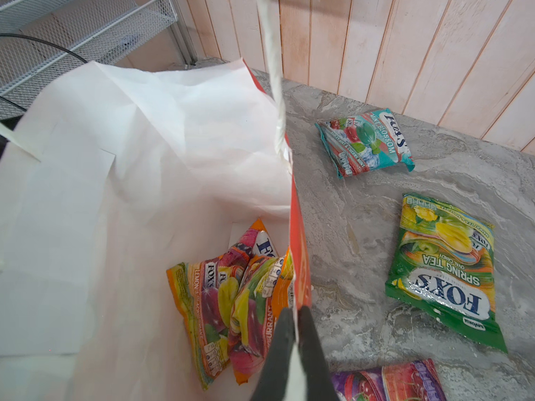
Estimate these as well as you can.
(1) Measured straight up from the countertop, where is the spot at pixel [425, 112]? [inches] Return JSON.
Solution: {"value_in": 0.7}
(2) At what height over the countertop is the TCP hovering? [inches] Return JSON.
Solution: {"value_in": 9.8}
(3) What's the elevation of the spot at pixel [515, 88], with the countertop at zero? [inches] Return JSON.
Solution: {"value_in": 3.8}
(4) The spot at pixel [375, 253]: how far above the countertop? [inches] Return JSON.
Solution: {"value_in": 0.0}
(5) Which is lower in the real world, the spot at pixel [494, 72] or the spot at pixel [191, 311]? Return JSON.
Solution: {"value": "spot at pixel [191, 311]"}
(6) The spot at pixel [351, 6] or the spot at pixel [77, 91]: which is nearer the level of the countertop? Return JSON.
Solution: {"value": "spot at pixel [351, 6]"}
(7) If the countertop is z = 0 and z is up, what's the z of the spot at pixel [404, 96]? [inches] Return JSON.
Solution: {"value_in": 1.4}
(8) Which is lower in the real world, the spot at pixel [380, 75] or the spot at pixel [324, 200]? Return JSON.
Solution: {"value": "spot at pixel [324, 200]"}
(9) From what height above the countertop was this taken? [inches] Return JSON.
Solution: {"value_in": 14.0}
